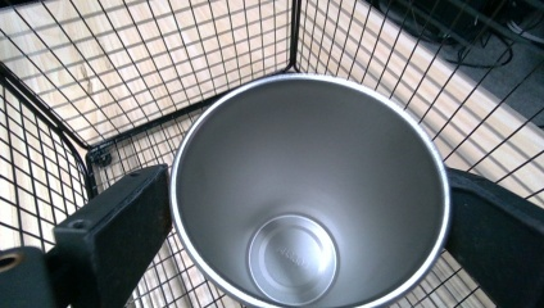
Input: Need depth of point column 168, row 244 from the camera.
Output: It's roughly 19.0 centimeters from the lens.
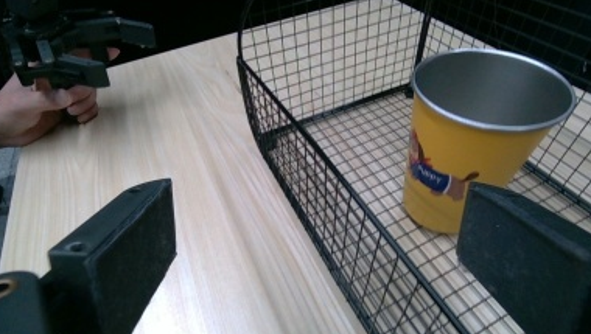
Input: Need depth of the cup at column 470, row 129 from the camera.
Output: It's roughly 17.9 centimeters from the lens.
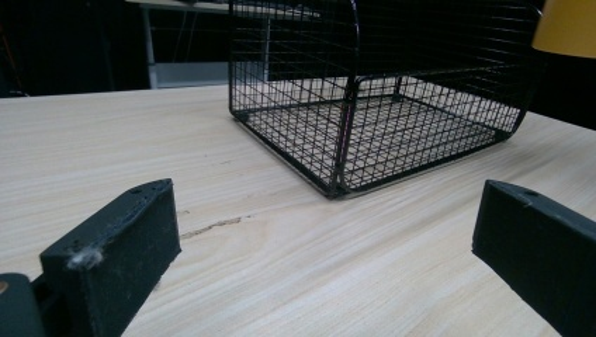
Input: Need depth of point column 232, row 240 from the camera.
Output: It's roughly 19.3 centimeters from the lens.
